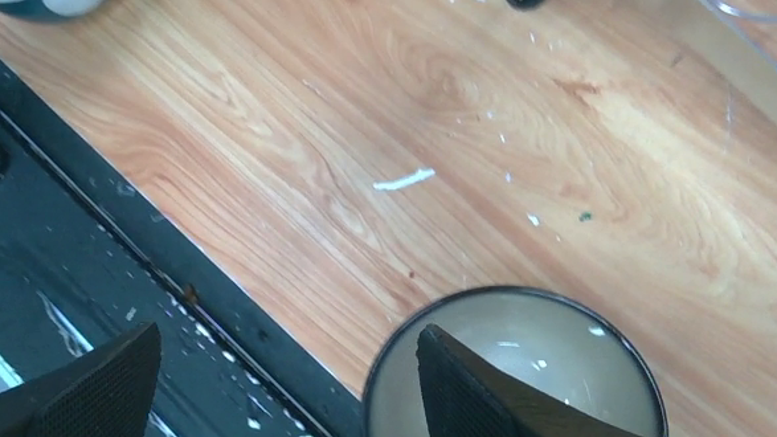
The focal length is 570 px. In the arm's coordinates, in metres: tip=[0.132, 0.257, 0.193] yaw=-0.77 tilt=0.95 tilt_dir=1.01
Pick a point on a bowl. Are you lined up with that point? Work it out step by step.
Bowl: pixel (539, 330)
Going straight down, the gripper lands at: (387, 312)
Offset right in the picture ≈ 0.075 m
Offset up in the picture ≈ -0.005 m
Picture right, in the arm's axes = (cos(yaw), sin(yaw)) = (cos(-0.77), sin(-0.77)) = (0.718, -0.696)
Picture up, in the arm's axes = (-sin(yaw), cos(yaw)) = (0.696, 0.718)
Move = offset right × picture right + offset up × picture up = 0.075 × (0.718, -0.696) + (-0.005) × (0.696, 0.718) = (0.050, -0.056) m
New position = tip + move = (0.132, 0.257) + (0.050, -0.056) = (0.182, 0.201) m
Length of the move = √(0.050² + (-0.056)²) = 0.075 m
Lined up (within 0.02 m)? 0.075 ≥ 0.02, so no
